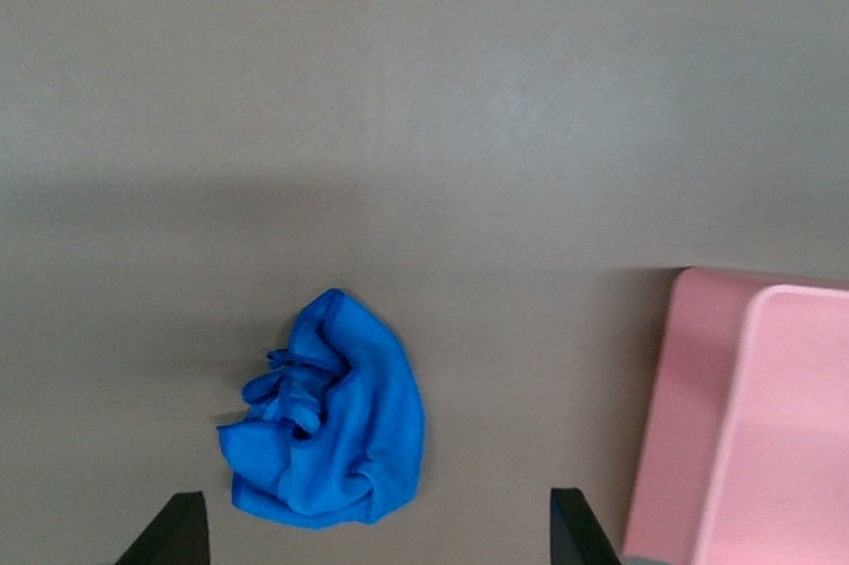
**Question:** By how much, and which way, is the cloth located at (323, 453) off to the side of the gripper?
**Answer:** 4.4 centimetres left

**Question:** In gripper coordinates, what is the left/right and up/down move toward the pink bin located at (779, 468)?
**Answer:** 27.0 centimetres right; 10.3 centimetres down

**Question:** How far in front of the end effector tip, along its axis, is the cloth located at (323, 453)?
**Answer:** 19.3 centimetres

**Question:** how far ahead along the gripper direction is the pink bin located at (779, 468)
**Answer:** 25.2 centimetres

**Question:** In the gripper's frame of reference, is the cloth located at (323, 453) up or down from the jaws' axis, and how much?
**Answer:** 6.5 centimetres down

